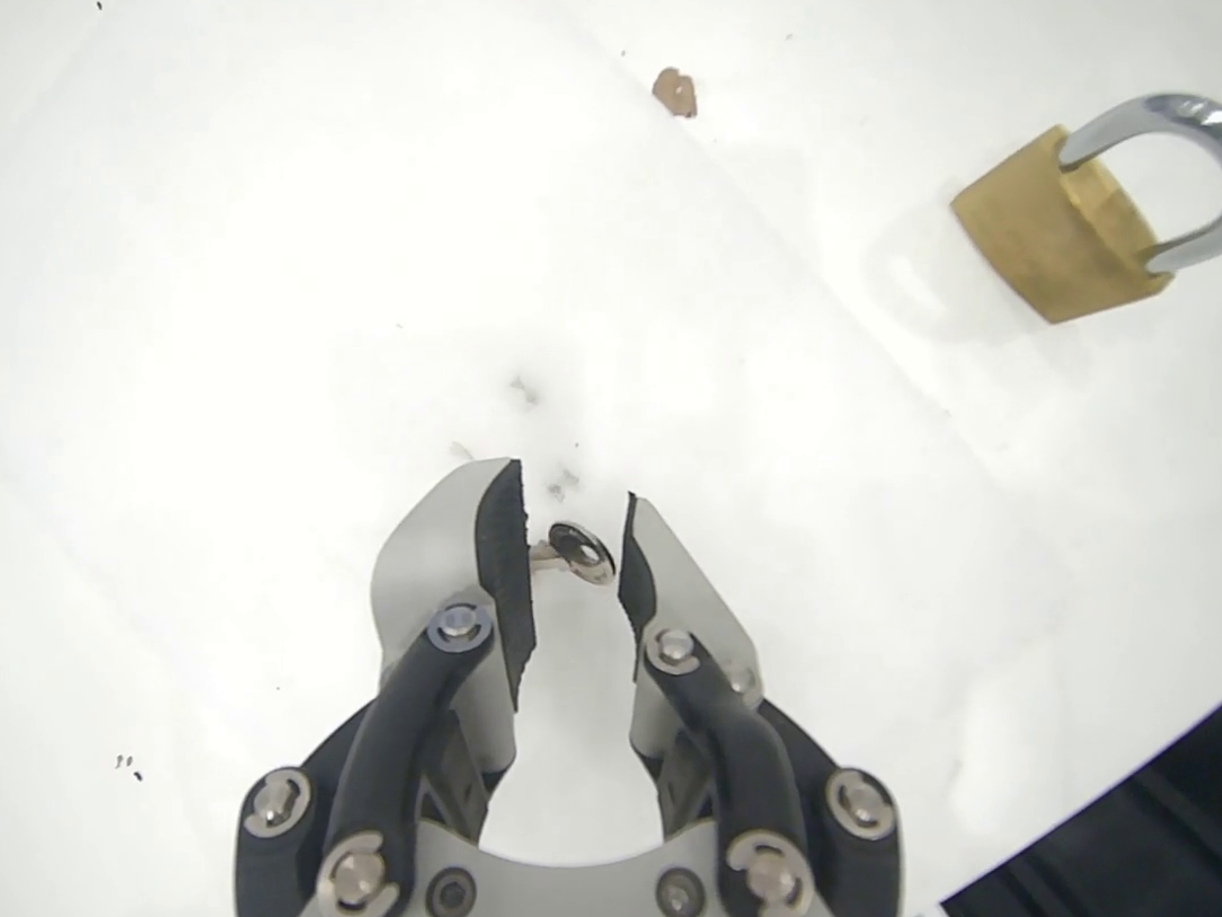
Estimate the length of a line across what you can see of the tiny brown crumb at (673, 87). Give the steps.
Real size ≈ 1.5 cm
Edges: (659, 73), (697, 111)
Apparent size = √((697 − 659)² + (111 − 73)²) = 54 px
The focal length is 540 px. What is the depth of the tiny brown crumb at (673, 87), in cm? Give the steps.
Distance from the camera = focal length × real size / apparent size = 540 × 1.5 / 54 = 15.0 cm
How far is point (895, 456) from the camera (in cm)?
14.8
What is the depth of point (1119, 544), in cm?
15.0
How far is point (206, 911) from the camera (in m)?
0.164
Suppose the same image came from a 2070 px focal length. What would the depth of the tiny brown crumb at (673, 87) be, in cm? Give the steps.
Distance from the camera = focal length × real size / apparent size = 2070 × 1.5 / 54 = 57.5 cm
